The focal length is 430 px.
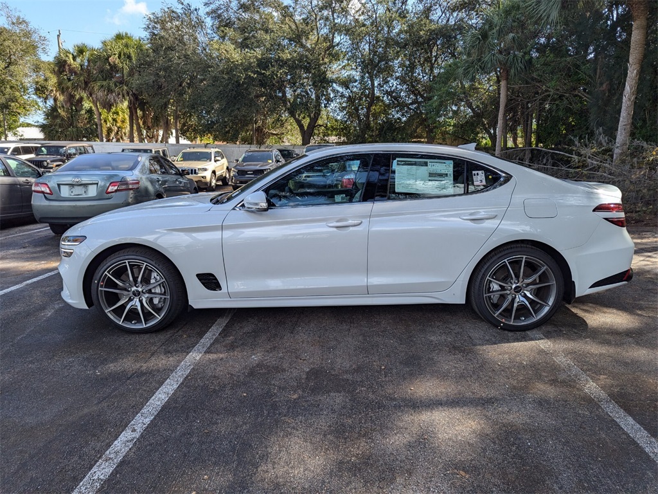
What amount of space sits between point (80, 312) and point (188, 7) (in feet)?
94.8

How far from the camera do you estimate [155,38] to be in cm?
2708

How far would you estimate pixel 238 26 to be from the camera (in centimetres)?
2583

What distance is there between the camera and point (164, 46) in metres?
26.7

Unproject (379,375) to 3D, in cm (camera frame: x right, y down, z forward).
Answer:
(37, 94, 311)

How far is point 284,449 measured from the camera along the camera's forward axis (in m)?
2.38

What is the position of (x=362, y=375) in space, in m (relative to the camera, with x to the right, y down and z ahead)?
(0.24, 0.94, 3.11)

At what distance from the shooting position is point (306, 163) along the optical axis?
12.4 ft

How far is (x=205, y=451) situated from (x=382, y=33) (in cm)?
2688

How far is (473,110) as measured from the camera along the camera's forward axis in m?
23.2

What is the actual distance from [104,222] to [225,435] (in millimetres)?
2333

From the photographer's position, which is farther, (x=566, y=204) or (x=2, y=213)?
(x=2, y=213)

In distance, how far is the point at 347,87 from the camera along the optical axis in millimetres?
27578

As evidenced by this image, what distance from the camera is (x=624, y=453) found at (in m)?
2.32

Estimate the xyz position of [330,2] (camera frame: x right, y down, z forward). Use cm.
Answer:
(9, -1437, 2511)

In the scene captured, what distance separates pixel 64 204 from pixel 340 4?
23178 mm

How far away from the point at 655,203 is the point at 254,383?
9461mm

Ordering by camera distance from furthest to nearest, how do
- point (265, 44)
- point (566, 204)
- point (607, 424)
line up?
point (265, 44)
point (566, 204)
point (607, 424)

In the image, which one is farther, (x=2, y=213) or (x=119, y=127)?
(x=119, y=127)

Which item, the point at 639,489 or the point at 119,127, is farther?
the point at 119,127

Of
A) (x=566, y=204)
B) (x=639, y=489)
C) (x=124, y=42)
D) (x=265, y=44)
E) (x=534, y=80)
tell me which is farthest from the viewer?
(x=124, y=42)

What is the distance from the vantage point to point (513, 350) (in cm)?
346

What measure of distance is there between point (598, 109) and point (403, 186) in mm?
14363
